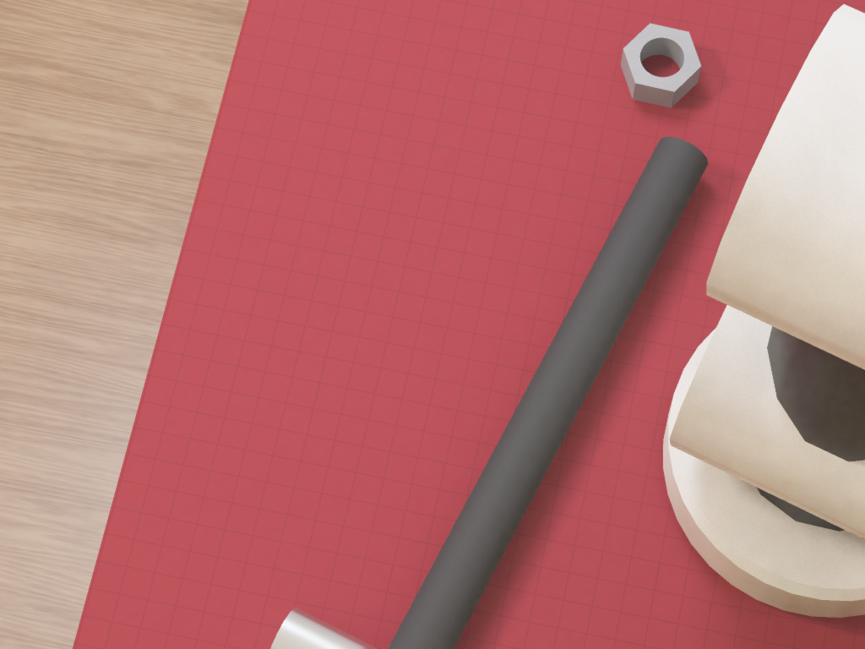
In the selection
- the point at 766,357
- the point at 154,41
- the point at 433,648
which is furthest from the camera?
the point at 154,41

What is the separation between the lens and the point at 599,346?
1115 millimetres

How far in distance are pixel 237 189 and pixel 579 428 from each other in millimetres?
194

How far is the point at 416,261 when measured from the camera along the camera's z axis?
3.787 feet

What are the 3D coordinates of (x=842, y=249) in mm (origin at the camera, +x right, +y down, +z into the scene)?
(131, -24, 811)

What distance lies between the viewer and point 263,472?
1.117 m

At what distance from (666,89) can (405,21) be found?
0.130m

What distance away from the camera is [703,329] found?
114.2 centimetres

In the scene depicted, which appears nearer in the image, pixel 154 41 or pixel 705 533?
pixel 705 533

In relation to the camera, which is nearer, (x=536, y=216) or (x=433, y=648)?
(x=433, y=648)

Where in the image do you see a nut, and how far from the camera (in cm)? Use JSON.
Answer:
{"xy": [666, 46], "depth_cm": 118.5}

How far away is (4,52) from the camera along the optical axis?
6.511 ft

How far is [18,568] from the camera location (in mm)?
1832

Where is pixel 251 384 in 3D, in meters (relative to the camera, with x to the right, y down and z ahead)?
(-0.081, 0.027, 1.132)

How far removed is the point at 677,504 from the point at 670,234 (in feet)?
0.421

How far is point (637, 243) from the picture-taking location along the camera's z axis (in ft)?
3.707

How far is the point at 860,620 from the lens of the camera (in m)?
1.093

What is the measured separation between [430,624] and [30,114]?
3.261ft
